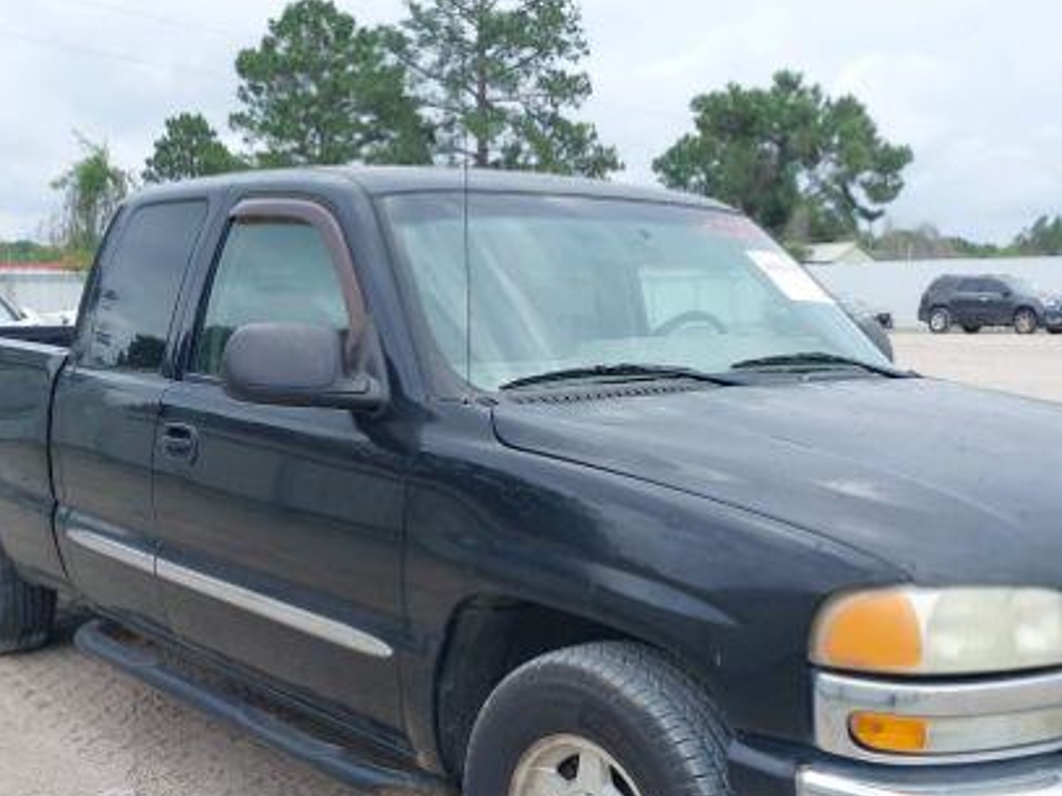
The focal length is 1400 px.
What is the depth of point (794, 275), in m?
4.332
